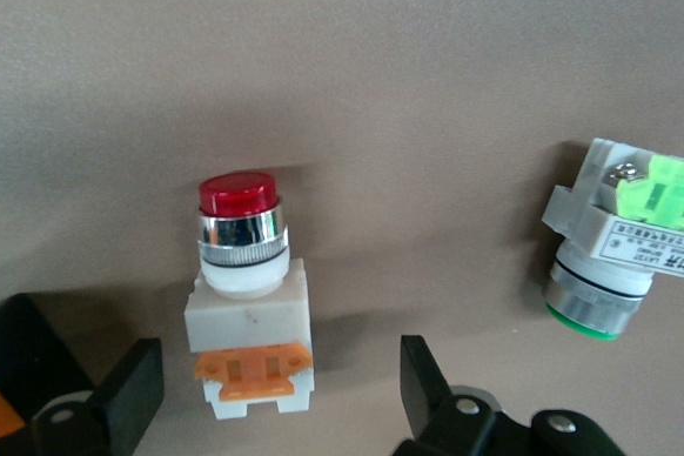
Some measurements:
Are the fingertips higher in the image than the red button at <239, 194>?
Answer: No
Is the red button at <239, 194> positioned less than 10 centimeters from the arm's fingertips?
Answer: Yes
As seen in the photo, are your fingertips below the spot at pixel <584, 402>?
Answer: No
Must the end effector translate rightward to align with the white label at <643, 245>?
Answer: Yes
